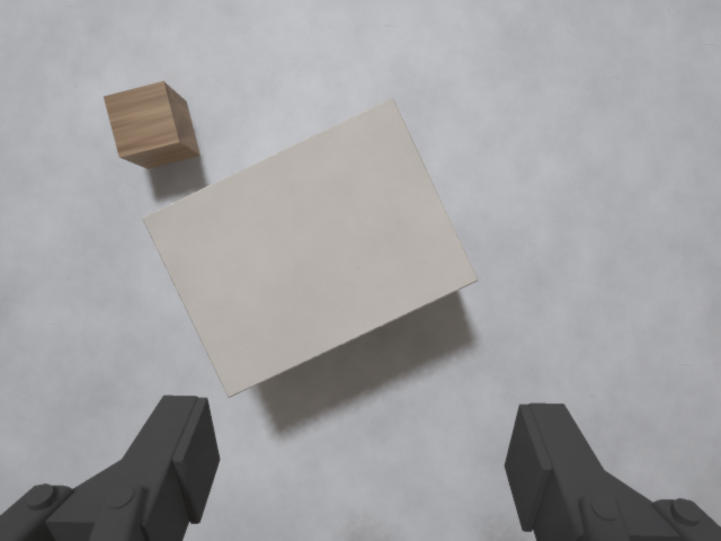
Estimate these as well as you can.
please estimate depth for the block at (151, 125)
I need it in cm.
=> 29 centimeters
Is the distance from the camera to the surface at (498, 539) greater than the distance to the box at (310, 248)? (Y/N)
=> Y
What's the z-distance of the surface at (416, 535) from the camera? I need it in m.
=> 0.33 meters
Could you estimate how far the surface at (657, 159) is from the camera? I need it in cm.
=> 33 centimeters
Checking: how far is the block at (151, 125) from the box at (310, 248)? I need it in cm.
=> 13 centimeters
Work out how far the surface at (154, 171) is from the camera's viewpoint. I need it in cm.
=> 33 centimeters
